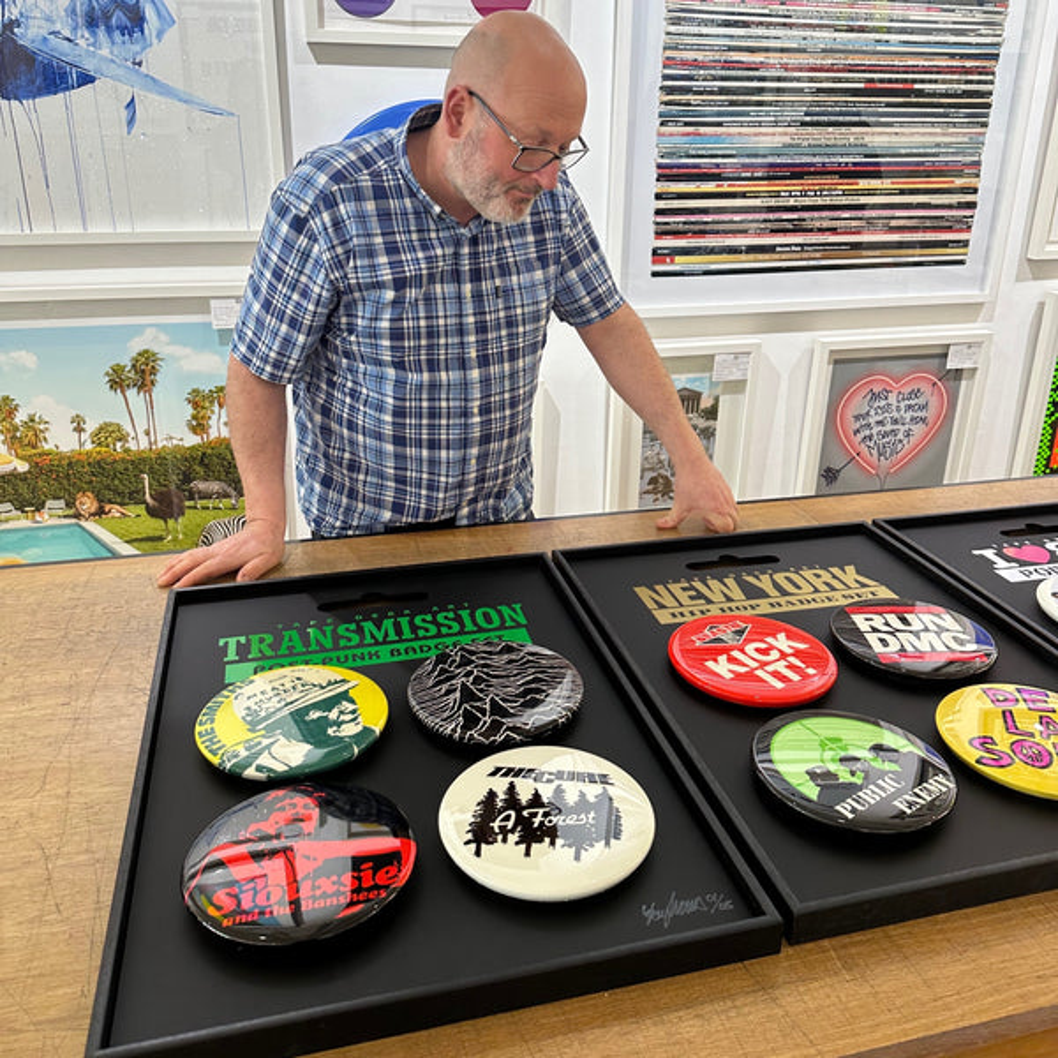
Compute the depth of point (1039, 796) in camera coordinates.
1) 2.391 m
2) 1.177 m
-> 2
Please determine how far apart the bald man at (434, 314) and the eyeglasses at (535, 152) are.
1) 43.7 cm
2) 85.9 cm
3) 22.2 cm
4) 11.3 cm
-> 3
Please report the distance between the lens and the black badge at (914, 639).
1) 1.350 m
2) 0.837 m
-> 1
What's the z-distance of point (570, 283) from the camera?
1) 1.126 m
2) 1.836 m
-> 2
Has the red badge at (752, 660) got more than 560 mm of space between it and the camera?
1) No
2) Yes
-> 2
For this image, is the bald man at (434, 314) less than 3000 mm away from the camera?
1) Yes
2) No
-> 1
